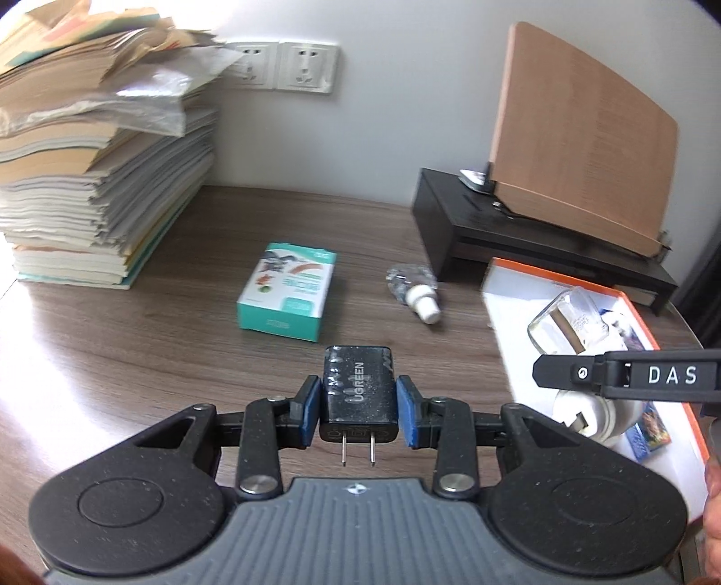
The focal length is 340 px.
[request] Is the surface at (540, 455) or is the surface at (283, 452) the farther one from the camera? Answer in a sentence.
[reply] The surface at (283, 452) lies farther out.
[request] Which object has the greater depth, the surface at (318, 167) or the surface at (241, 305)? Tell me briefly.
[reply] The surface at (318, 167), I'd say.
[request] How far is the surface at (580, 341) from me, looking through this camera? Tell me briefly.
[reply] Somewhere near 0.165m.
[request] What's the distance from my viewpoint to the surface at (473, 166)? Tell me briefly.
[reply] 0.507m, roughly.
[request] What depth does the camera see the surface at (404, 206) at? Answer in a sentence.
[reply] It's 0.547m away.
